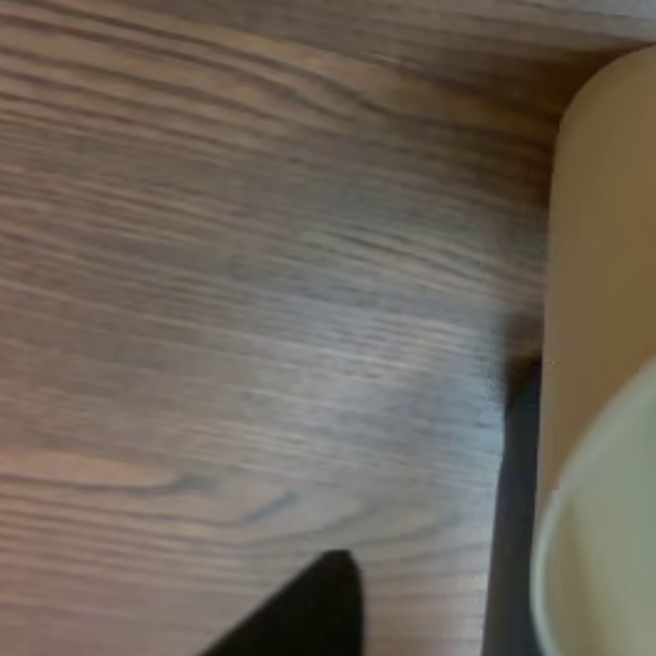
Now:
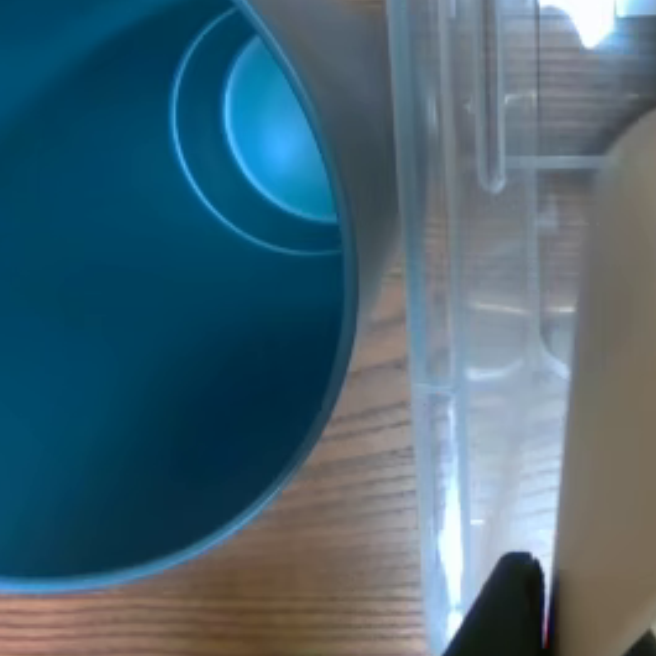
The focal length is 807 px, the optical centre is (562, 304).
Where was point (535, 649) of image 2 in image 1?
on the gripper
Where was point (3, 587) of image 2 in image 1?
out of view
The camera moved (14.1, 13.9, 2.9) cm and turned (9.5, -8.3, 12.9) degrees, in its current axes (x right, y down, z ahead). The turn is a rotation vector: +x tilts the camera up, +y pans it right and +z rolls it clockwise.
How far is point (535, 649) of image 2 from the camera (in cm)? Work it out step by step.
Match in image 1: it moves with the camera, so can't triangulate
Estimated depth ≈ 7.2 cm
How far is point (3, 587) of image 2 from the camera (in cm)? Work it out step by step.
Match in image 1: out of view, so can't triangulate
Estimated depth ≈ 10.1 cm
